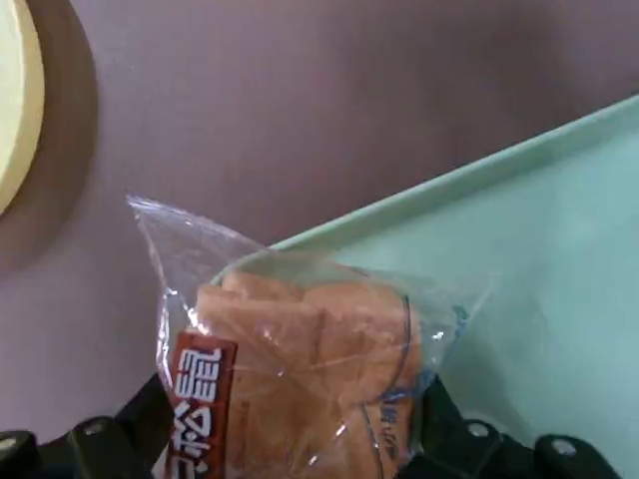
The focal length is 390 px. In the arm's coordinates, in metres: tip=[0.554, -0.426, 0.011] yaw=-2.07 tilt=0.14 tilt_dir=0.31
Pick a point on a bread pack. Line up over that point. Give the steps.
Bread pack: at (300, 370)
Going straight down, the gripper lands at: (300, 370)
Offset right in the picture ≈ 0.007 m
Offset up in the picture ≈ 0.014 m
Picture right, in the arm's axes = (cos(yaw), sin(yaw)) = (cos(-2.07), sin(-2.07)) = (-0.479, -0.878)
Picture up, in the arm's axes = (-sin(yaw), cos(yaw)) = (0.878, -0.479)
Move = offset right × picture right + offset up × picture up = 0.007 × (-0.479, -0.878) + 0.014 × (0.878, -0.479) = (0.009, -0.013) m
Target = tip + move = (0.554, -0.426) + (0.009, -0.013) = (0.563, -0.439) m
Length of the move = √(0.009² + (-0.013)²) = 0.016 m
Already lined up (within 0.02 m)? 0.016 < 0.02, so yes
